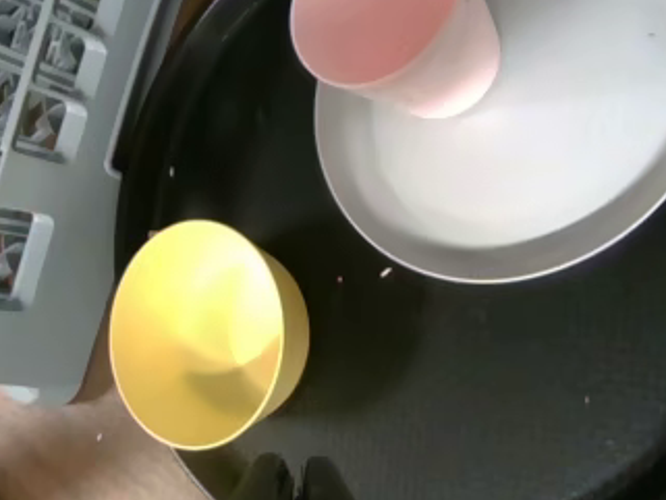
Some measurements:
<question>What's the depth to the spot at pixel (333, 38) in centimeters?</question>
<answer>Close to 28.1 centimeters.</answer>
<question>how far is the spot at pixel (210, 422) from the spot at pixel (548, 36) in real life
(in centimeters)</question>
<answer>I'd say 26.1 centimeters.</answer>
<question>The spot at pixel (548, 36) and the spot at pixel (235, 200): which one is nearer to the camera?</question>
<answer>The closer one is the spot at pixel (548, 36).</answer>
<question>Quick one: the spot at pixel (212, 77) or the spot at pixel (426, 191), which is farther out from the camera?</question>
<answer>It would be the spot at pixel (212, 77).</answer>
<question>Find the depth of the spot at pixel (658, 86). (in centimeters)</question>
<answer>It's roughly 30.1 centimeters from the lens.</answer>
